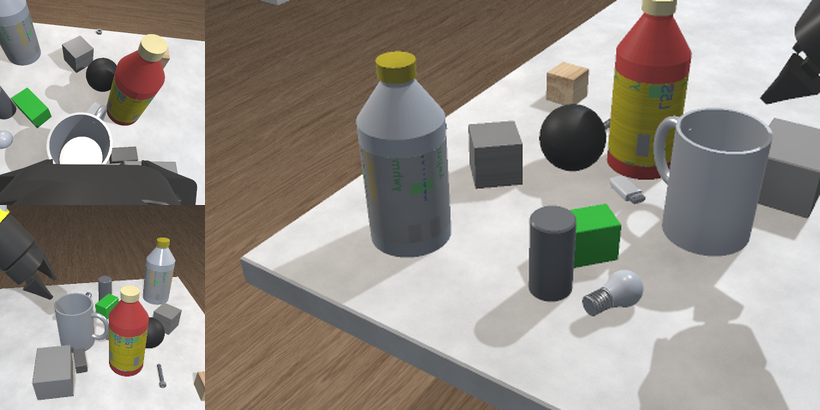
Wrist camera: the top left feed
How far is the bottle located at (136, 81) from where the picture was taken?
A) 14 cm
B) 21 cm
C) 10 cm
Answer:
B)
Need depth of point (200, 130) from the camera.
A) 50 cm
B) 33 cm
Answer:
B)
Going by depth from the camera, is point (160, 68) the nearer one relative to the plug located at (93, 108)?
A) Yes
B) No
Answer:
A)
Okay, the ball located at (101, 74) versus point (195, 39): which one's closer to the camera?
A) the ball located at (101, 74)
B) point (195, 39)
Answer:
A)
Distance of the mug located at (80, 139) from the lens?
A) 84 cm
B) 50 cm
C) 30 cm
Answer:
C)
